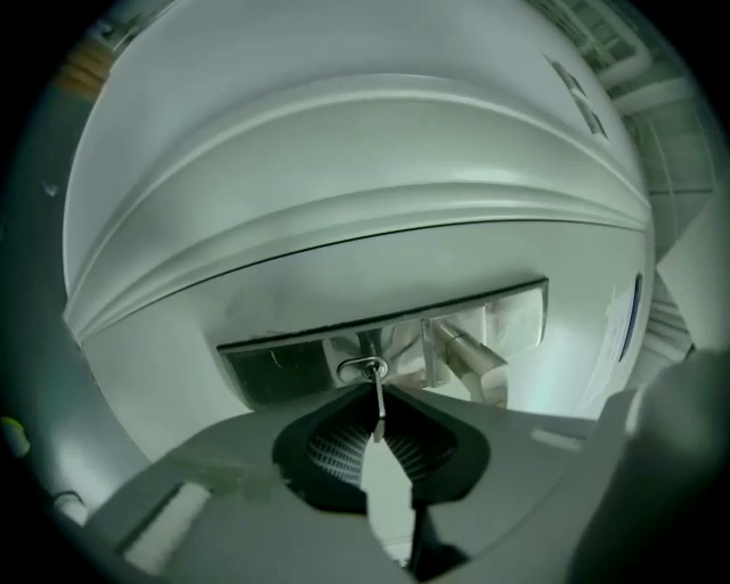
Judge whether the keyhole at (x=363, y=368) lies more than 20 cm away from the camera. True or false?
False

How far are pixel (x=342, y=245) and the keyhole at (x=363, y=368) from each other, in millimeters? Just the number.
92

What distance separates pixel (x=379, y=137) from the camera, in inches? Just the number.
3.3

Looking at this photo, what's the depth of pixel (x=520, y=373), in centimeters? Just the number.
16.1

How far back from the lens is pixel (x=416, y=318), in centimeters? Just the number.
11.7

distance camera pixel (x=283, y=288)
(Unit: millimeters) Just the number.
108

